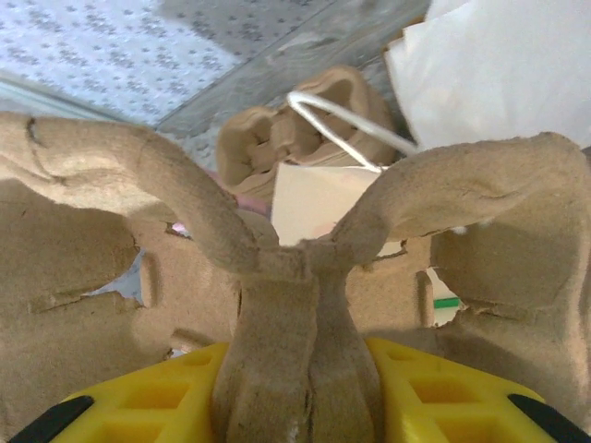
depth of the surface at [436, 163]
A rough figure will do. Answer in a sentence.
I'd say 77 millimetres.

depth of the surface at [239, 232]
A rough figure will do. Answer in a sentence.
I'd say 69 millimetres.

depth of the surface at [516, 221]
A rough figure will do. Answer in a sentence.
I'd say 100 millimetres.

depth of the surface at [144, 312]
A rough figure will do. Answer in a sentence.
I'd say 122 millimetres.

